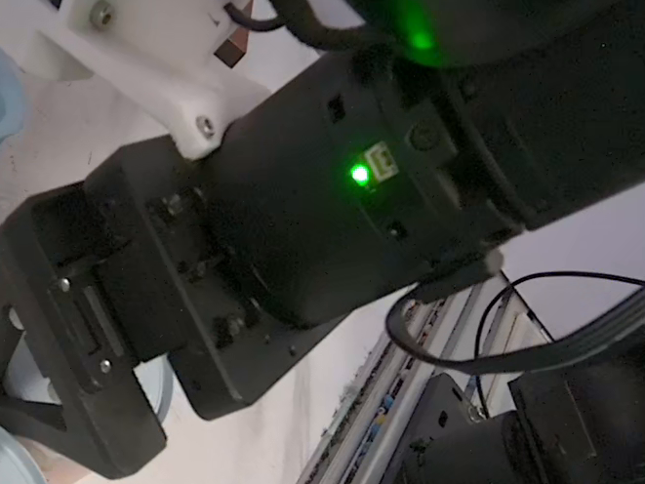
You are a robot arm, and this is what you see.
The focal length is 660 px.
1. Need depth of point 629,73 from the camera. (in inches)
5.6 in
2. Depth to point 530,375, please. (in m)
0.387 m
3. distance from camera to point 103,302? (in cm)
16.0 cm
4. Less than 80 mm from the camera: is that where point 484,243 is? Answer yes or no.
No
